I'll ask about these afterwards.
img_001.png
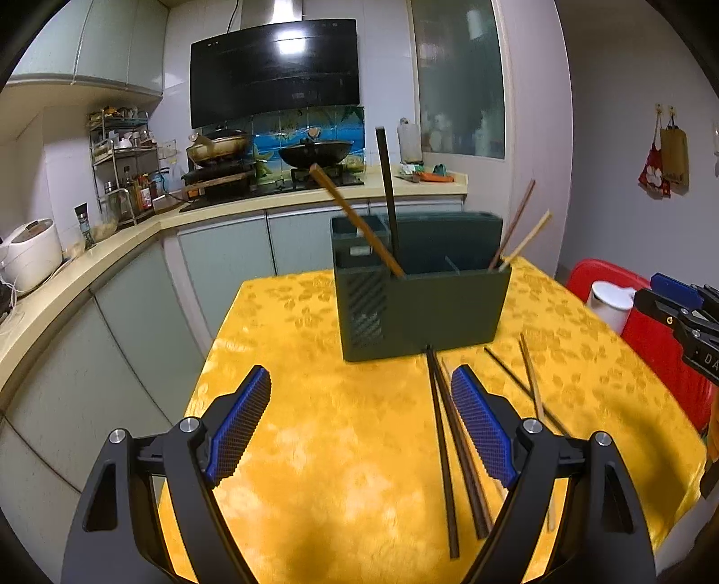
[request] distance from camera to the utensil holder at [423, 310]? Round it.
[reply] It's about 31 centimetres away.
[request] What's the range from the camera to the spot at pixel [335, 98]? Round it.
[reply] Maybe 108 centimetres.
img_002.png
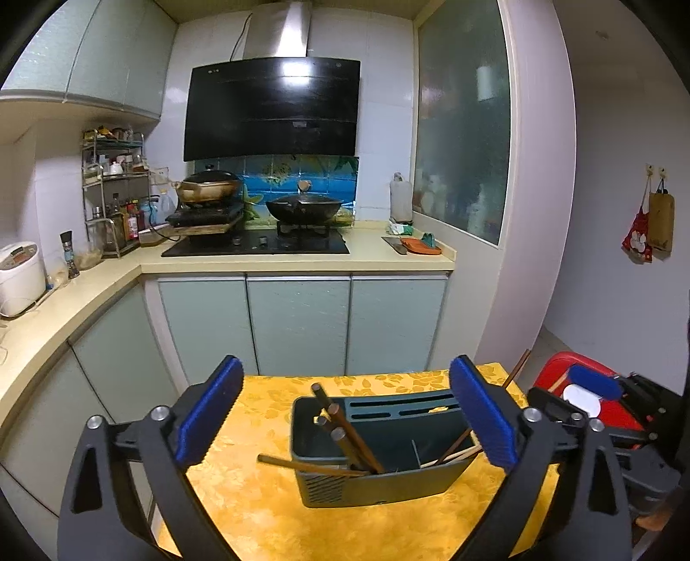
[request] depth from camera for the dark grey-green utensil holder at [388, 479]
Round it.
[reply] 23 centimetres.
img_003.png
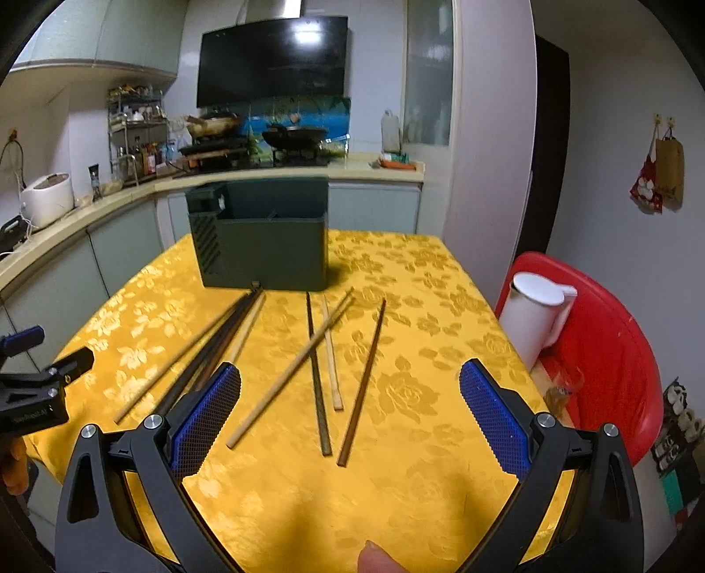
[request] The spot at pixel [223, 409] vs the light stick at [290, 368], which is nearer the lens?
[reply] Going with the spot at pixel [223, 409].
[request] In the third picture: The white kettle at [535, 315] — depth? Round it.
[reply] 48 centimetres or so.
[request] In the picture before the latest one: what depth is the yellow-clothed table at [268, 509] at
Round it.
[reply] It's about 25 centimetres away.
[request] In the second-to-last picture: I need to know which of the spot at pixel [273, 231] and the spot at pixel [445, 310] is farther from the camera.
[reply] The spot at pixel [273, 231], I'd say.
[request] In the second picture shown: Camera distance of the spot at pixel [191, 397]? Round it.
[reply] About 8 centimetres from the camera.
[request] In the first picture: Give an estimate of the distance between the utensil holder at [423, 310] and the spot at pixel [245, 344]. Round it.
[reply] It comes to 25 centimetres.
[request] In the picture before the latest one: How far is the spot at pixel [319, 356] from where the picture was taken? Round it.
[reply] Its depth is about 105 centimetres.
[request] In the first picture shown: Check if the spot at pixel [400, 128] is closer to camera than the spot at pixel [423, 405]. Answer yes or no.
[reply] no
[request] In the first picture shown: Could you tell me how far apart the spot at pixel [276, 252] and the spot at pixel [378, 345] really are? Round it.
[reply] ~76 centimetres
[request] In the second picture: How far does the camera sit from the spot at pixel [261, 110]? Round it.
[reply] 99 centimetres.
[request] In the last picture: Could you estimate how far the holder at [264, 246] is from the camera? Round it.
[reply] Maybe 37 centimetres.
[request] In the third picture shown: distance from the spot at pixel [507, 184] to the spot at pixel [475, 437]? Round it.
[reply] roughly 85 centimetres
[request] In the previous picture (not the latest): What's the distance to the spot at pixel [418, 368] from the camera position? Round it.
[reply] Estimated at 116 centimetres.
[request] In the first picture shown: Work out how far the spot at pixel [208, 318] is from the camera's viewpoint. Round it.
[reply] That's 107 centimetres.
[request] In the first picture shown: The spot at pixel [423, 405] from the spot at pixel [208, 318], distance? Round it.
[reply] Somewhere around 107 centimetres.
